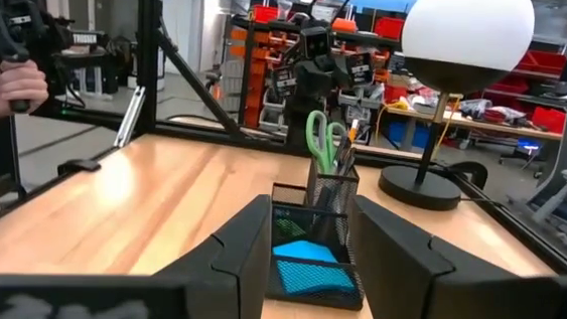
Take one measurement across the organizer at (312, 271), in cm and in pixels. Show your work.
True size ~ 14.7 cm
Edges: (314, 304), (322, 174)
Size in the image = sqrt((322 - 314)**2 + (304 - 174)**2) = 130 px
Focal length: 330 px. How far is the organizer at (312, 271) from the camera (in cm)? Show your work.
Depth = focal length * true size / size in the image = 330 * 14.7 / 130 = 37.3 cm
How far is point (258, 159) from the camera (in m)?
0.70
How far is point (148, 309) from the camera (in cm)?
3.5
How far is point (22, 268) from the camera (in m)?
0.32
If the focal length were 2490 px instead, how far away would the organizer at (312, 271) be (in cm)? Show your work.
Depth = focal length * true size / size in the image = 2490 * 14.7 / 130 = 281.6 cm
